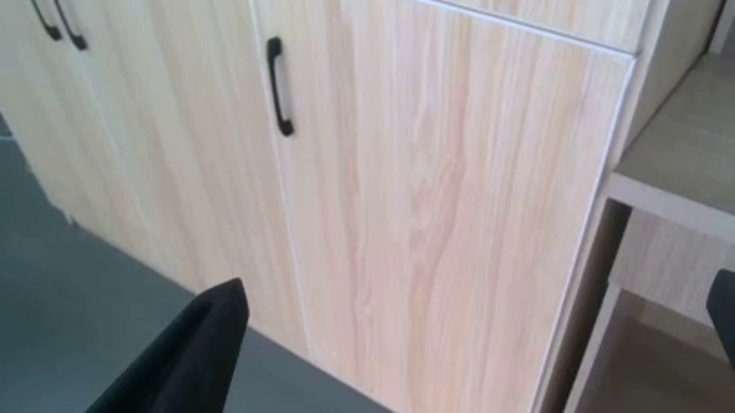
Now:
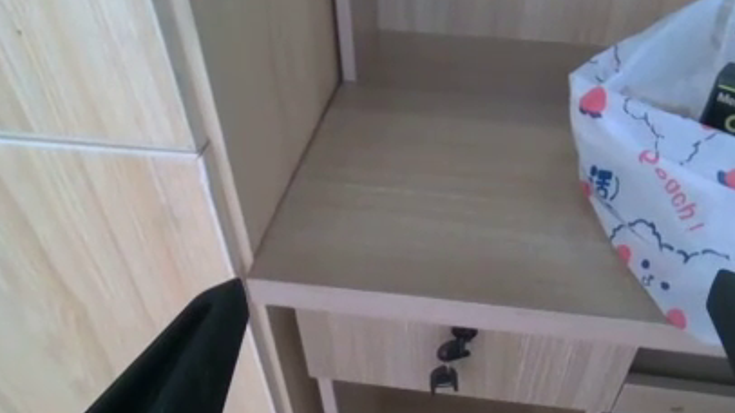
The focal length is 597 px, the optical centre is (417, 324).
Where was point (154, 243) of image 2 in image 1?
[553, 125]
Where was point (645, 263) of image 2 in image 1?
out of view
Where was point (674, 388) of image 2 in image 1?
out of view
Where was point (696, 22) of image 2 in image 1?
out of view
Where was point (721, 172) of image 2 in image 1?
out of view
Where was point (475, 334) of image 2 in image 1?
out of view
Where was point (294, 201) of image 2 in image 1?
[656, 130]
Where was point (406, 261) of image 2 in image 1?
out of view
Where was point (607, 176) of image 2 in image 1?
out of view
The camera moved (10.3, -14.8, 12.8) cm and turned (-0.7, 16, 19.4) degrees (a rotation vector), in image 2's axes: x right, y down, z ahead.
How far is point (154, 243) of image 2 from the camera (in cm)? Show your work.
In image 1: (553, 125)
Lens distortion: small
Without the rotation = (553, 125) rotated by (0.7, -16, -19.4) degrees = (313, 113)
Disparity in x = 313 − 154 = 159 px
Pixels from centre = 313 − 417 = -104 px
Depth = (focal length × move right − pixels from centre × move ahead) ÷ disparity = (597 × 10.3 − (-104) × 12.8) ÷ 159 = (6149.1 − (-1331.2)) ÷ 159 = 7480.3 ÷ 159 = 47.0 cm
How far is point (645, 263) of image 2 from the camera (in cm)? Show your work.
In image 1: out of view, so can't triangulate
Depth by eye ≈ 46.1 cm
